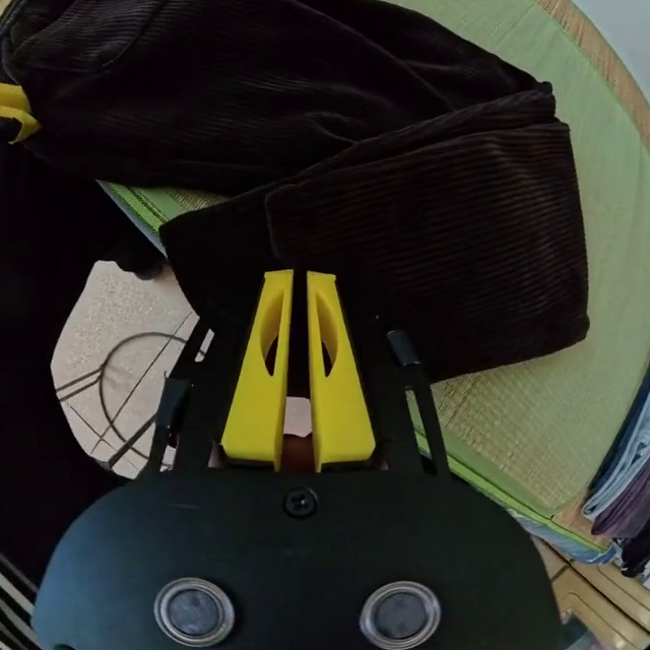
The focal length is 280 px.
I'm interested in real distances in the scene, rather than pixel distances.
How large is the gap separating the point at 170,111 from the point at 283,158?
3.97 inches

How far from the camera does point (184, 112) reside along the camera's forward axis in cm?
15.4

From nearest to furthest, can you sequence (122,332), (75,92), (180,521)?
(180,521), (75,92), (122,332)

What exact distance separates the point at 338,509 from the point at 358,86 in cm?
23.8

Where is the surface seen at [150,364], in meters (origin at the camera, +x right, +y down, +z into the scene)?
(-0.600, 0.153, 0.876)

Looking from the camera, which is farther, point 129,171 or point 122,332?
point 122,332

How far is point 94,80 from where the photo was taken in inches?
5.03

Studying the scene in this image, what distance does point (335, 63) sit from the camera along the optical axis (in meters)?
0.154

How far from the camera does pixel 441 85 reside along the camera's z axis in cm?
18.2

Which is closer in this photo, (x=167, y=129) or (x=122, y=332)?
(x=167, y=129)

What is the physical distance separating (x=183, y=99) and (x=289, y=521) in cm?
25.1

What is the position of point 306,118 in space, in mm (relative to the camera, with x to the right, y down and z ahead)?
(-10, -141, 162)

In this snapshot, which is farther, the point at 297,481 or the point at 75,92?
the point at 75,92

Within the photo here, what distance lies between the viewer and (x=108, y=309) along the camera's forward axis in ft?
2.778

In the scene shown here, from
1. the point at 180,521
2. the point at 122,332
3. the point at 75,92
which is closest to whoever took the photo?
the point at 180,521

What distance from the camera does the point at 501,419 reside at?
0.786 feet

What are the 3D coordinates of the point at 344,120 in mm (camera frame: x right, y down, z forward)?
(18, -143, 169)

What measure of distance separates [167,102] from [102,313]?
3.258ft

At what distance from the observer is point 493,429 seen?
0.239 m

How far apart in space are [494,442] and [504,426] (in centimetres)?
1.8

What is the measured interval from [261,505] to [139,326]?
1033 mm

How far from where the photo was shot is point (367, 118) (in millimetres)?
170

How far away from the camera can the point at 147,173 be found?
16.5 cm
